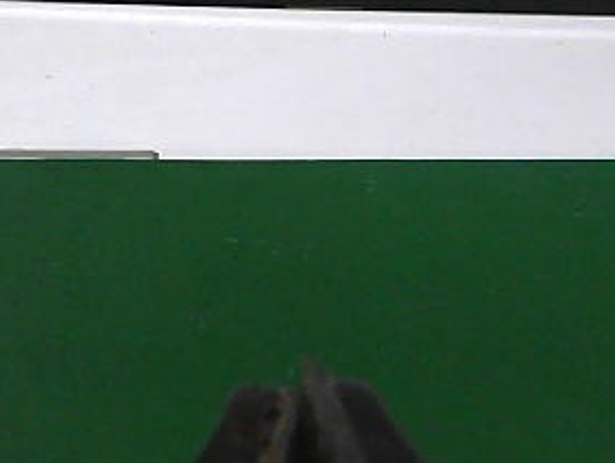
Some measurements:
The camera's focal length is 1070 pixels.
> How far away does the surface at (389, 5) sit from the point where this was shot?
about 0.602 metres
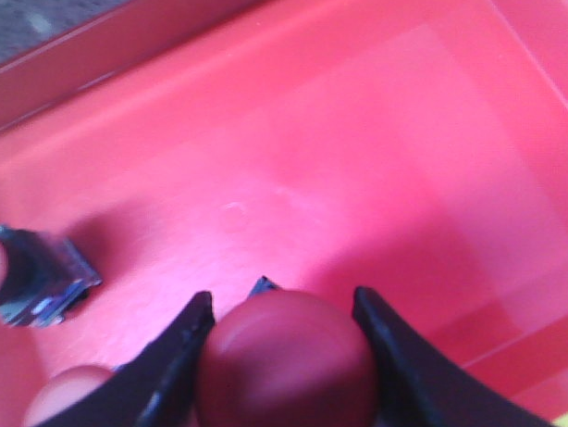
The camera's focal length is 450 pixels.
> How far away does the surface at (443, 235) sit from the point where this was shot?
about 0.220 metres
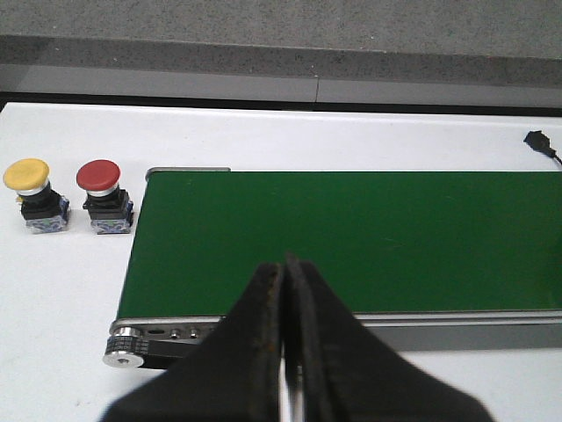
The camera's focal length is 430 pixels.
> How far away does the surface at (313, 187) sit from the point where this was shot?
about 0.409 metres
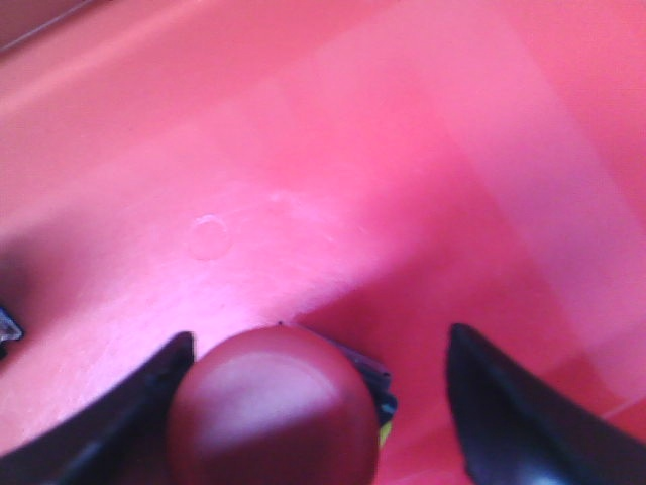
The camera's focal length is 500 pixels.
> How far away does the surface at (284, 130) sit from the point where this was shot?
about 0.179 metres
